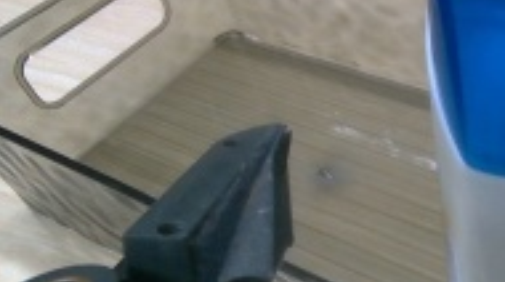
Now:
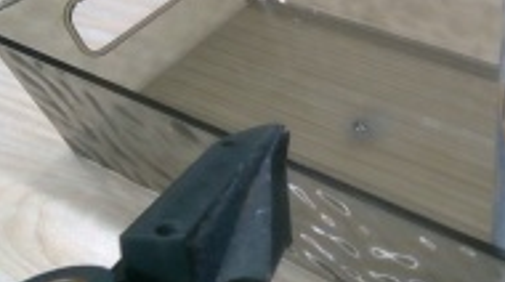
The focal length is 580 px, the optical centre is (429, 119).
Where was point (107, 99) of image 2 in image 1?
[49, 165]
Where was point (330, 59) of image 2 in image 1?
[298, 101]
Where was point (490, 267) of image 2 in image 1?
out of view
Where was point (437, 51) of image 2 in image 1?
[407, 90]
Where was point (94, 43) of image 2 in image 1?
[55, 92]
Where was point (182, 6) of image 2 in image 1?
[144, 51]
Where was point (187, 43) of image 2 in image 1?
[151, 88]
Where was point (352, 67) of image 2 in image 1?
[319, 109]
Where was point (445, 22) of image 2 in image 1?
[414, 60]
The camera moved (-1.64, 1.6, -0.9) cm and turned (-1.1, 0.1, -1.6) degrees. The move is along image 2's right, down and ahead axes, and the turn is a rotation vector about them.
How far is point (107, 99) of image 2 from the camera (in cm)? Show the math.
In image 1: (49, 165)
Lens distortion: small
With the camera's turn undone = (49, 165) rotated by (1.1, -0.1, 1.6) degrees = (47, 143)
Parallax in x = 47 - 107 = -60 px
Pixels from centre = 47 - 429 = -382 px
Depth = (focal length · move right - pixels from centre · move ahead) / parallax = (580 · (-1.64) - (-382) · (-0.9)) / (-60) = (-951.2 - 343.8) / (-60) = -1295 / (-60) = 21.6 cm
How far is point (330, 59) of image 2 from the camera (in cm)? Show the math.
In image 1: (298, 101)
Lens distortion: small
With the camera's turn undone = (298, 101) rotated by (1.1, -0.1, 1.6) degrees = (298, 86)
Parallax in x = 298 - 330 = -32 px
Pixels from centre = 298 - 429 = -131 px
Depth = (focal length · move right - pixels from centre · move ahead) / parallax = (580 · (-1.64) - (-131) · (-0.9)) / (-32) = (-951.2 - 117.9) / (-32) = -1069.1 / (-32) = 33.4 cm
